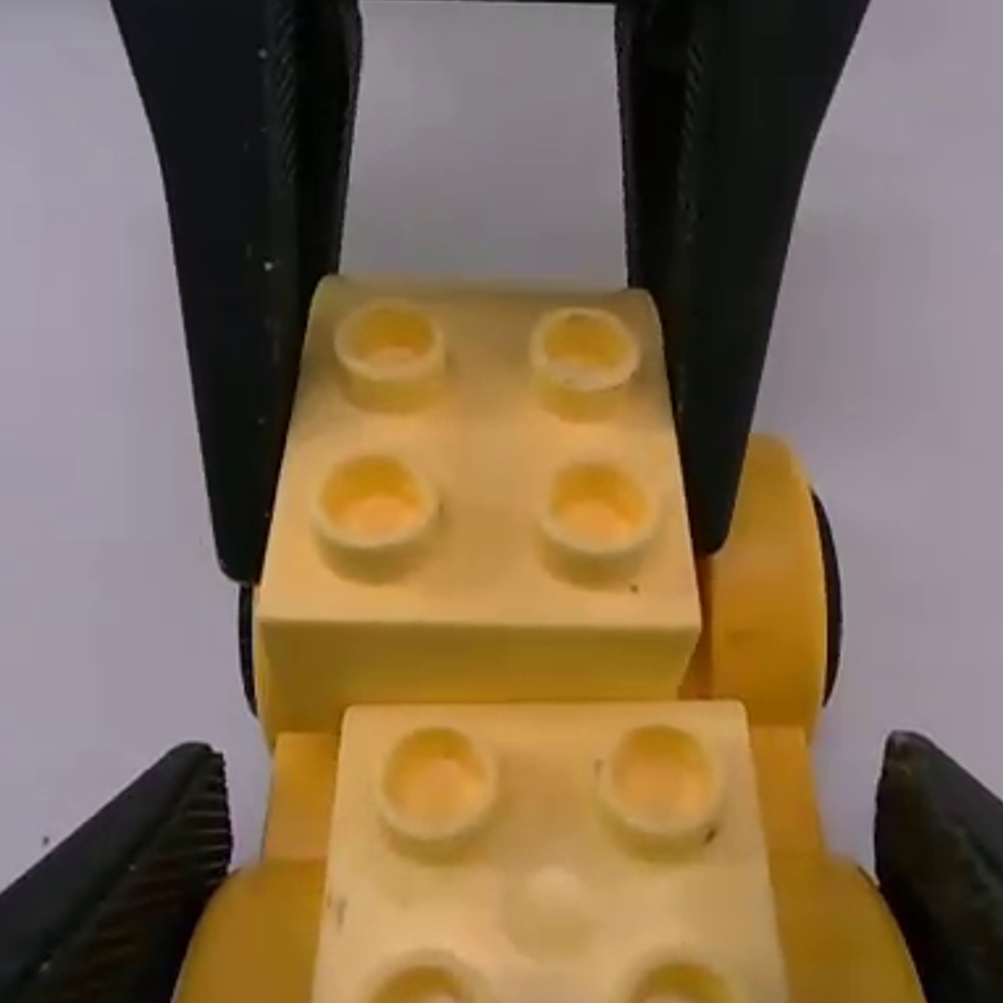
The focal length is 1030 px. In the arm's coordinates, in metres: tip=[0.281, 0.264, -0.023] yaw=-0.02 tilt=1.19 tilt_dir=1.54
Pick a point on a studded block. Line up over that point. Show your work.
Studded block: pixel (547, 833)
Going straight down, the gripper lands at: (549, 801)
Gap right in the image ≈ -0.001 m
Gap up in the image ≈ -0.010 m
Image right, in the arm's axes = (cos(yaw), sin(yaw)) = (cos(-0.02), sin(-0.02)) = (1.000, -0.020)
Image up, in the arm's axes = (-sin(yaw), cos(yaw)) = (0.020, 1.000)
Move = gap right × image right + gap up × image up = -0.001 × (1.000, -0.020) + (-0.010) × (0.020, 1.000) = (-0.001, -0.010) m
Target = tip + move = (0.281, 0.264) + (-0.001, -0.010) = (0.280, 0.254) m
Length of the move = √((-0.001)² + (-0.010)²) = 0.010 m
Lined up before moving (within 0.02 m)? 0.010 < 0.02, so yes
